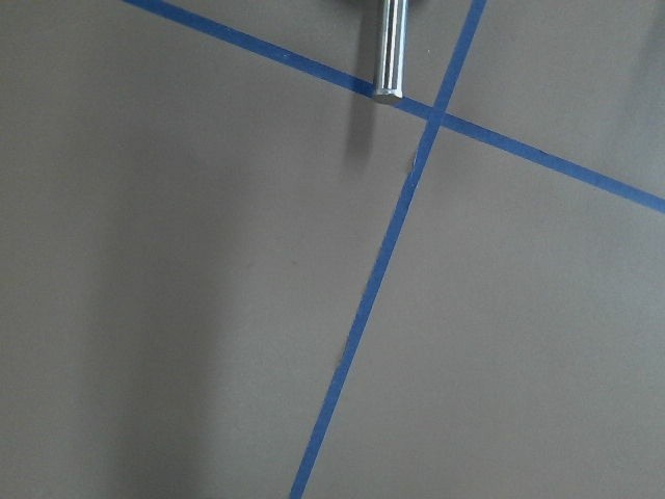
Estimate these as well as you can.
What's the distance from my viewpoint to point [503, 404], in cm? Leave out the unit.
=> 38.3
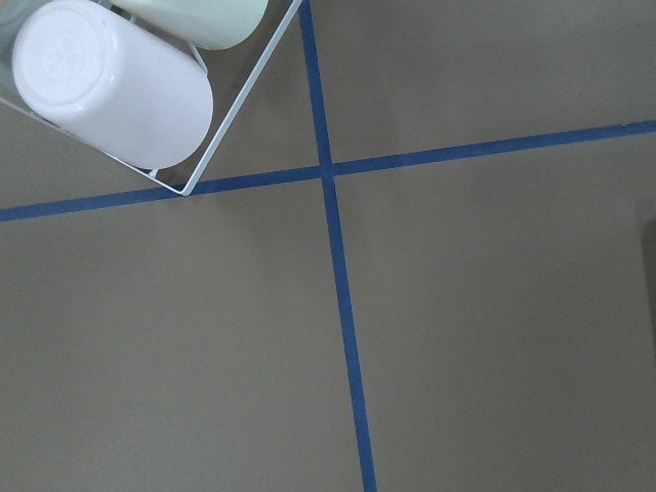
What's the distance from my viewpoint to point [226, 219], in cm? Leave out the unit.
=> 37.3
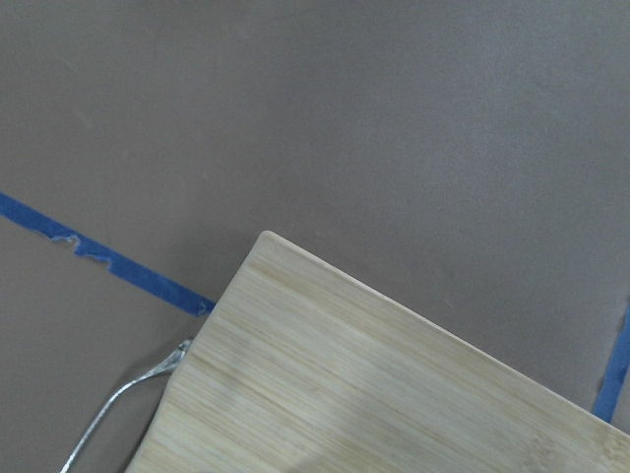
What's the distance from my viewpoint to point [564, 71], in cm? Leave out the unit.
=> 26.1
